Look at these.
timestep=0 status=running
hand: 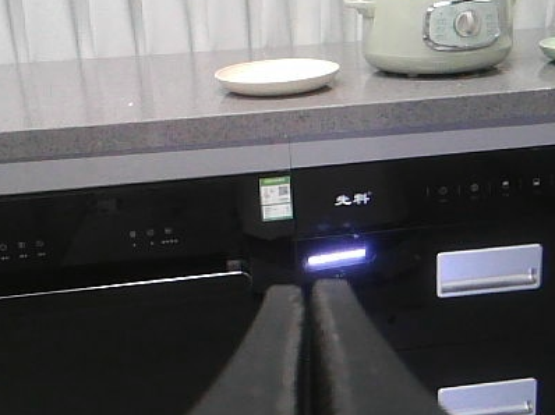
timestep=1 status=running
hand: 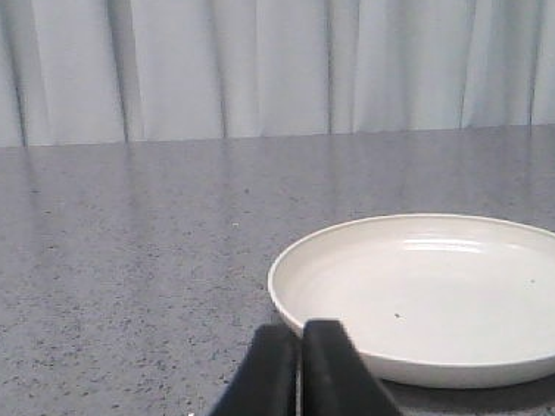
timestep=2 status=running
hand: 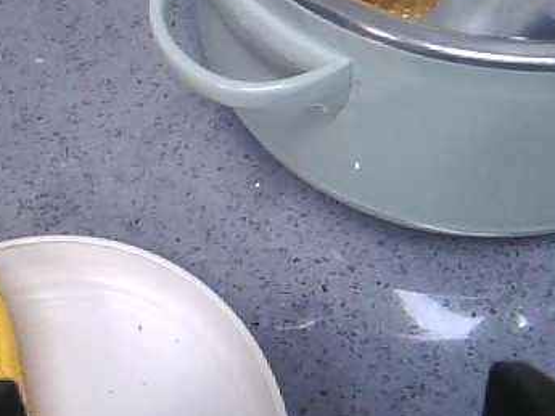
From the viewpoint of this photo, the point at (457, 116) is 25.2 cm away.
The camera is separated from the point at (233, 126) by 38.1 cm.
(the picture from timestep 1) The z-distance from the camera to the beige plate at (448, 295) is 43.2 cm.
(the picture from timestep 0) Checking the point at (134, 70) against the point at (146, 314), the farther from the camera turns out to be the point at (134, 70).
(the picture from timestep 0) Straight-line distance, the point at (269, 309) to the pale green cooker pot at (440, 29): 97.4 cm.
